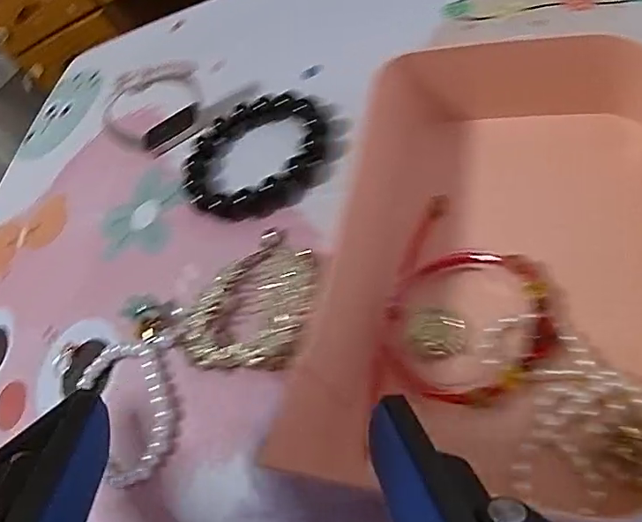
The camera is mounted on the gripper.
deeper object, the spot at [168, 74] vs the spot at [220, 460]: the spot at [168, 74]
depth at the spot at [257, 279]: 10.1 in
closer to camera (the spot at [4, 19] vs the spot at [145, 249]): the spot at [145, 249]
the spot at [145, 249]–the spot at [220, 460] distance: 5.5 in
